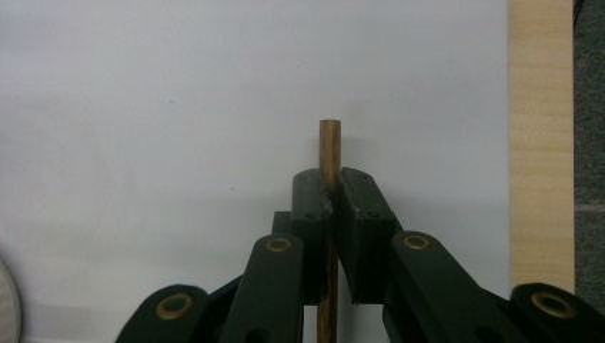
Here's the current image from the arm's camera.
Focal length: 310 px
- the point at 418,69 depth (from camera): 12.1 centimeters.
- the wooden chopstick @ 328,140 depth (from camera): 9.7 centimeters.
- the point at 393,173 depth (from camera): 12.1 centimeters.
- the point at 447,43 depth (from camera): 12.0 centimeters.
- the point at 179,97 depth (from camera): 13.2 centimeters.
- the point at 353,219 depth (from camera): 7.7 centimeters.
